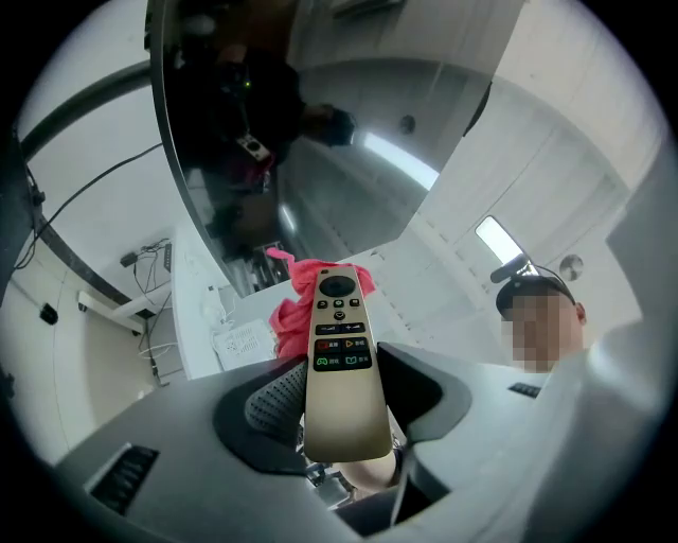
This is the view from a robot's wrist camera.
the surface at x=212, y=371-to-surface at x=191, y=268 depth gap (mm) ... 194
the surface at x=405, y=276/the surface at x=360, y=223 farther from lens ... surface at x=405, y=276
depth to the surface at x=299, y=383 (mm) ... 88
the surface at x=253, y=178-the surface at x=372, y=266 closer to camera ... surface at x=253, y=178
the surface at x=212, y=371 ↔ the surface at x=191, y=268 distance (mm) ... 515
